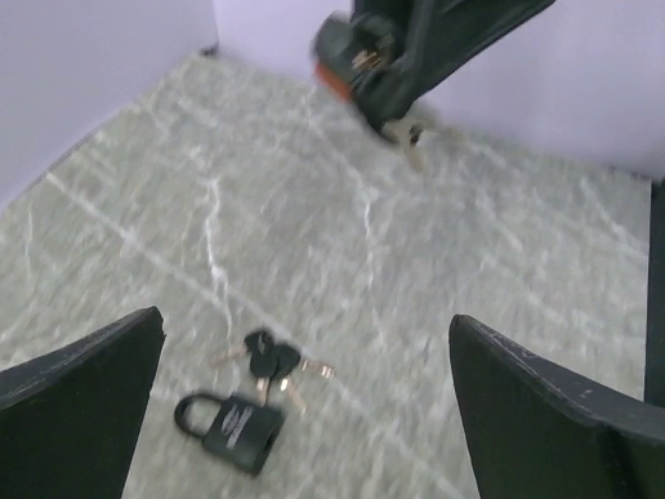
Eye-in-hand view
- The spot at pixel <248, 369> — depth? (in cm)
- 46 cm
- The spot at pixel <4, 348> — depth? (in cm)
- 46 cm
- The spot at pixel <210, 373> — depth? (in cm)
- 46 cm
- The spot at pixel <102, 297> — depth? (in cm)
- 51 cm
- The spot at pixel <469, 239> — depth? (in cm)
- 58 cm
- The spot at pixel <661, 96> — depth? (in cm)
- 64 cm
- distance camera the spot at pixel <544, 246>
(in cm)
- 58 cm
